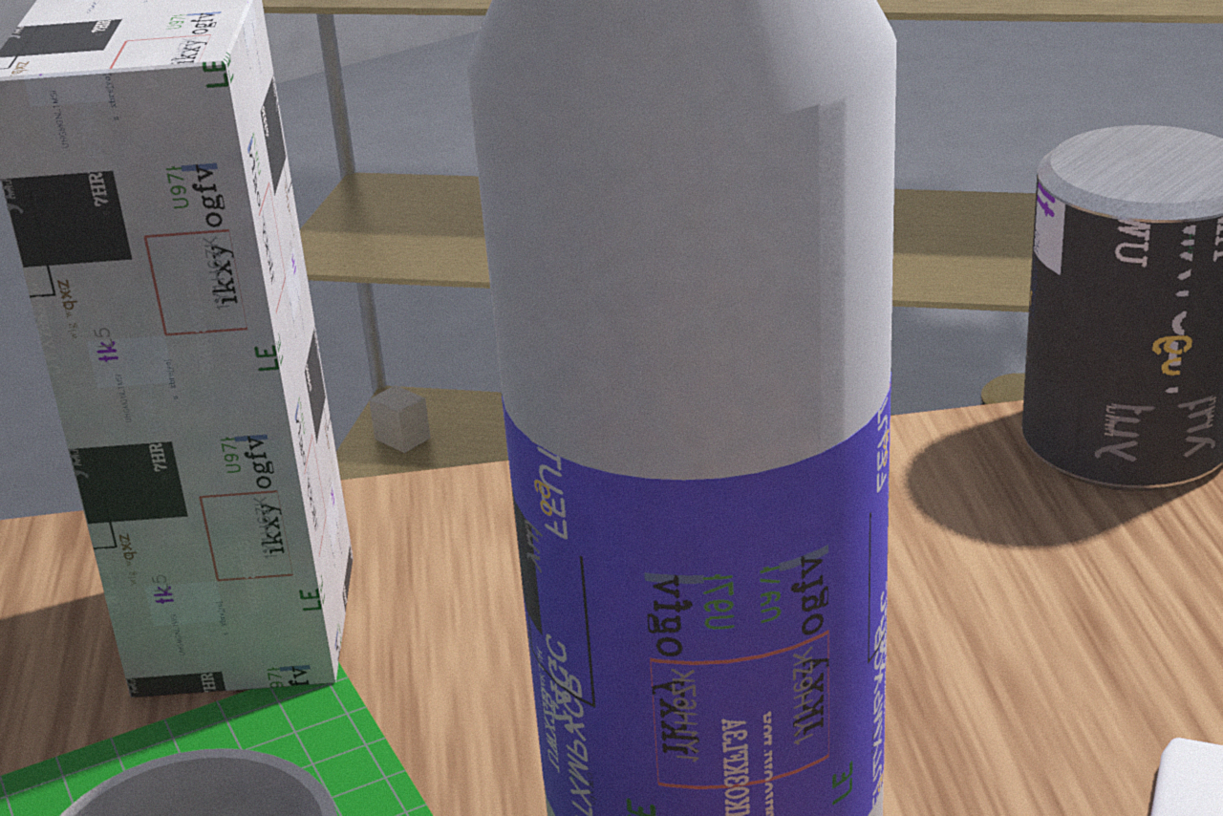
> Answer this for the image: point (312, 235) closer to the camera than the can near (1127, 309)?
No.
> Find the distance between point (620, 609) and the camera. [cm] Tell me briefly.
The depth is 39.7 cm.
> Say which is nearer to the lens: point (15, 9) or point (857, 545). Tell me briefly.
The nearer one is point (857, 545).
